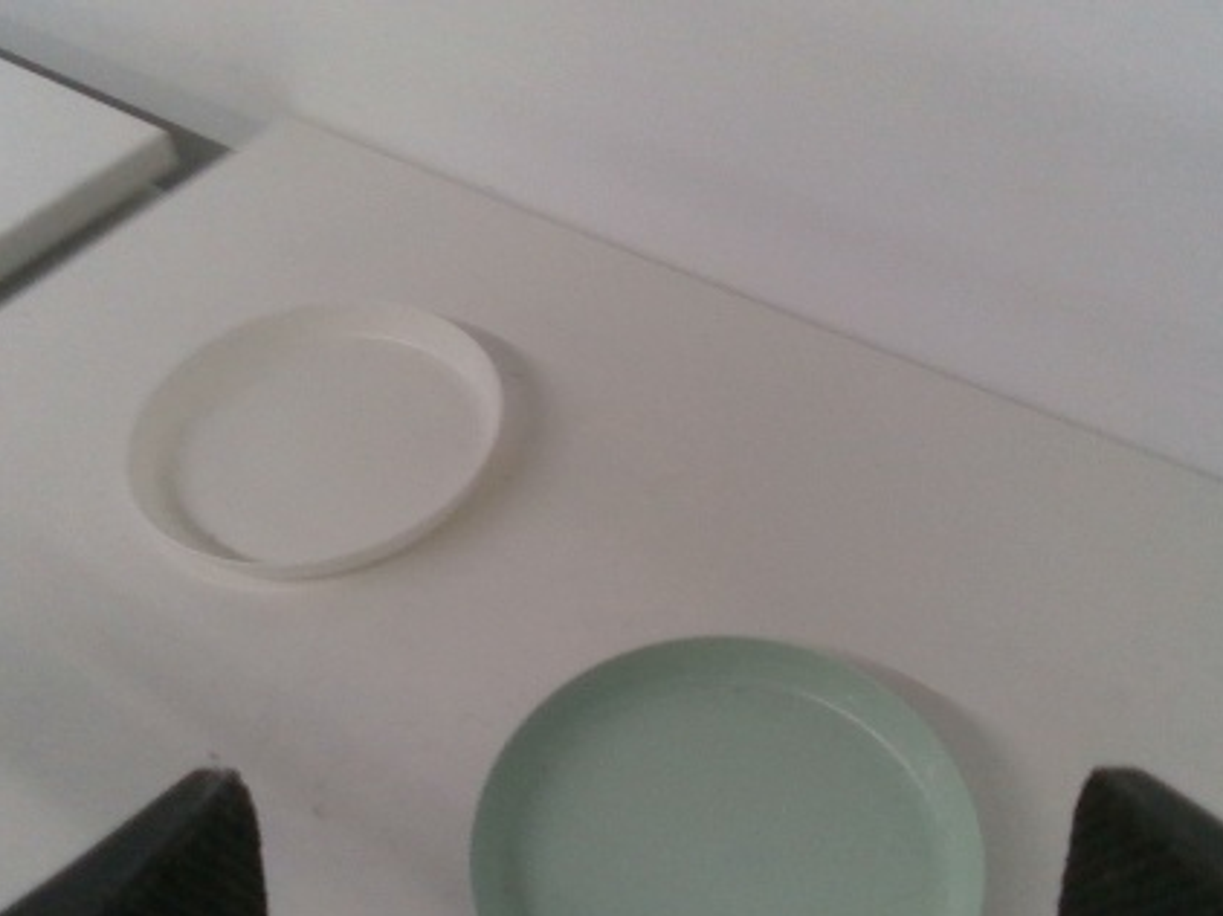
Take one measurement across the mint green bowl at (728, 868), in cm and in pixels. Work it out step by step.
True span ≈ 18.7 cm
Edge pixels: (473, 840), (981, 840)
Span in the image = 981 - 473 = 508 px
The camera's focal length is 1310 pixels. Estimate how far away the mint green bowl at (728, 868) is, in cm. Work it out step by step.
Depth = focal length * true span / span in the image = 1310 * 18.7 / 508 = 48.2 cm
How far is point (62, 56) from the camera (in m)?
0.988
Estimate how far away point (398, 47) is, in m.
0.764
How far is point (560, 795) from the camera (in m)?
0.514
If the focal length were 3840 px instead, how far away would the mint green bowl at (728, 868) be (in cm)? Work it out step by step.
Depth = focal length * true span / span in the image = 3840 * 18.7 / 508 = 141.4 cm
